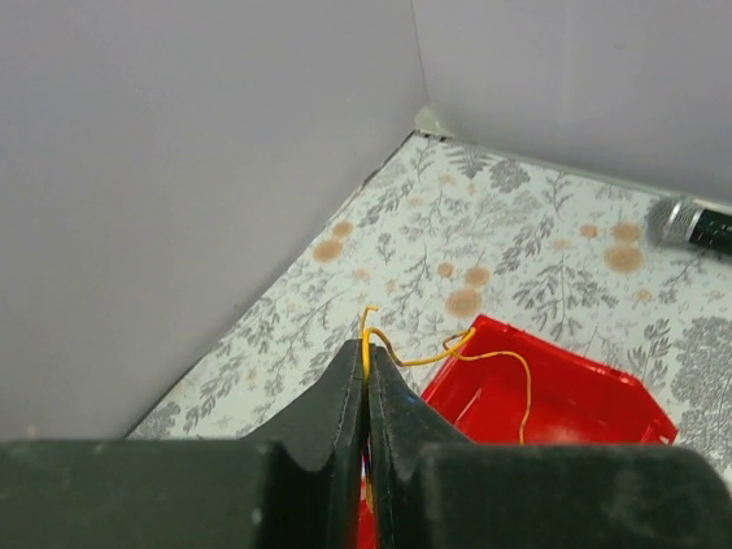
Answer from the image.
farther target (point (447, 174), point (253, 51)): point (447, 174)
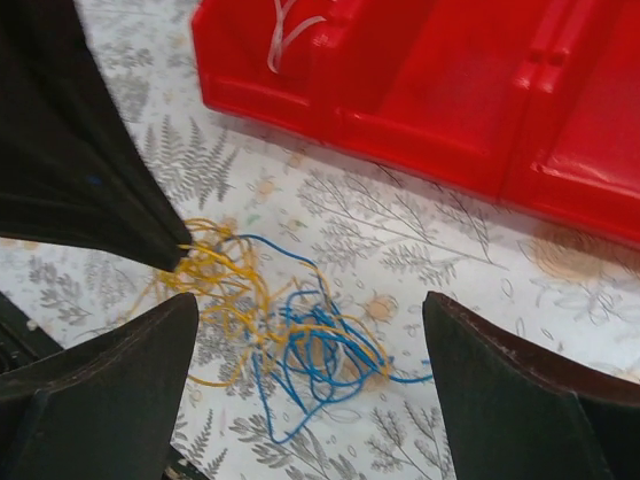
farther target (point (473, 392), point (532, 419)): point (473, 392)
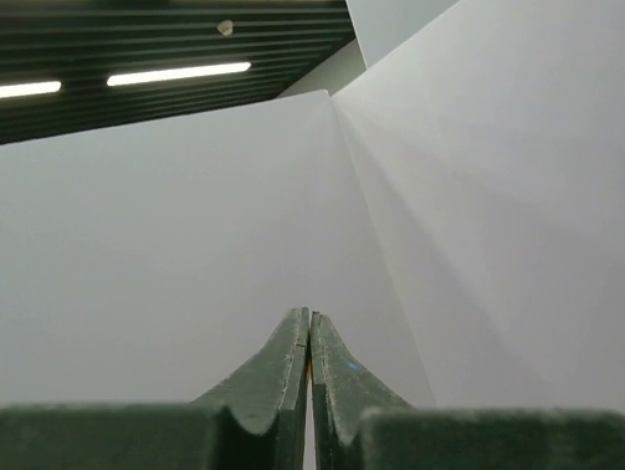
farther target (point (281, 384), point (595, 148)): point (595, 148)
